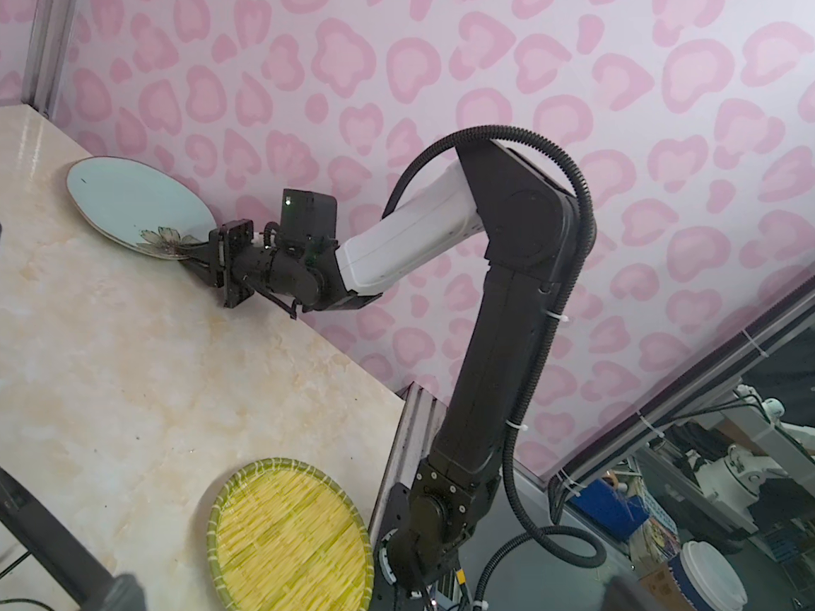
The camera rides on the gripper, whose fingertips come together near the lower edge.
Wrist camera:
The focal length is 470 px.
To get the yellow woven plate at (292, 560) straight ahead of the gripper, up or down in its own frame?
Down
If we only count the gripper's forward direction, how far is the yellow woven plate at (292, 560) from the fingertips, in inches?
Roughly 10.3 in
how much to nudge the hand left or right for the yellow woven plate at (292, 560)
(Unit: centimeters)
6.9 cm left
